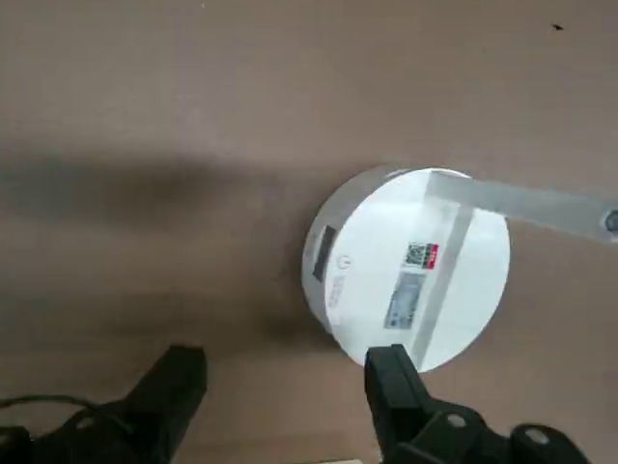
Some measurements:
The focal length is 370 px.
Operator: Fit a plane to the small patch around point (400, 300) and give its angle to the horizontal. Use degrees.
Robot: 18°
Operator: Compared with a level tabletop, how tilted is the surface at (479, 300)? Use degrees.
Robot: 4°
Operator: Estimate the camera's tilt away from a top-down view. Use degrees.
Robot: 22°
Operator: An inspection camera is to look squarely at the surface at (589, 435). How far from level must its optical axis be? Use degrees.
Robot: 90°
